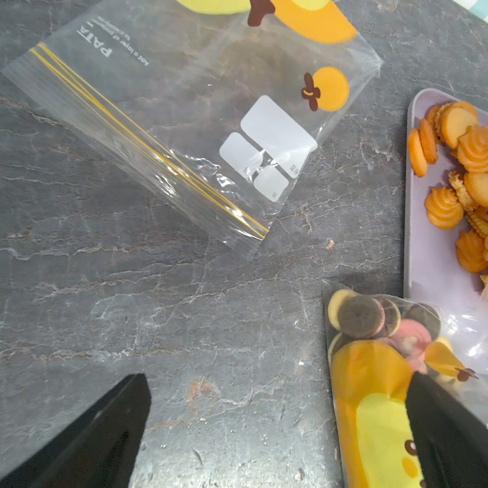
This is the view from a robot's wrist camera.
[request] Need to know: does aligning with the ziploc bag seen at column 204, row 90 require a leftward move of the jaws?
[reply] yes
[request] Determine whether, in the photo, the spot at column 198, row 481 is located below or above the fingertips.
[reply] below
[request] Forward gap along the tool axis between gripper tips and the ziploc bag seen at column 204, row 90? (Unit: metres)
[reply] about 0.133 metres
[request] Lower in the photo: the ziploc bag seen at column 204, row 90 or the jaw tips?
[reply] the jaw tips
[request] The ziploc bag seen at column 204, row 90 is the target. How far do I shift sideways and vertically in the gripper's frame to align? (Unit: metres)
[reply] 0.045 metres left / 0.088 metres up
